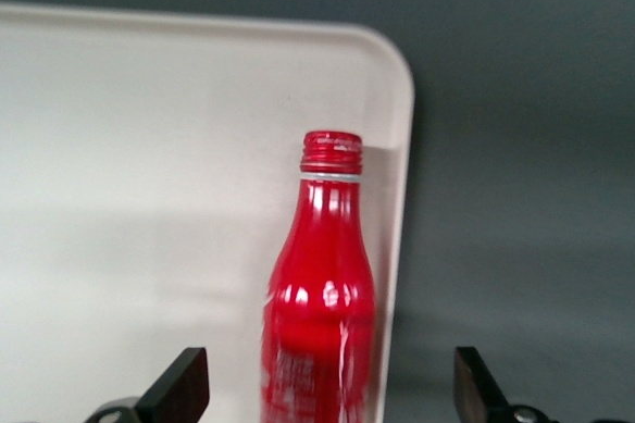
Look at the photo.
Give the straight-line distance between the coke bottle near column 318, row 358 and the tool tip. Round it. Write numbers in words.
five centimetres
